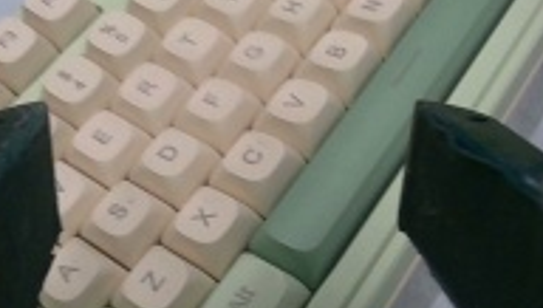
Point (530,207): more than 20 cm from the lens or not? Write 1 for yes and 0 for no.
0
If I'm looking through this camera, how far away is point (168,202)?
14.7 cm.
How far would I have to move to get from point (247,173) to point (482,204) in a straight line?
6.5 cm.
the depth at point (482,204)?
9.1 cm.
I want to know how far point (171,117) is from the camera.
16.2 cm.
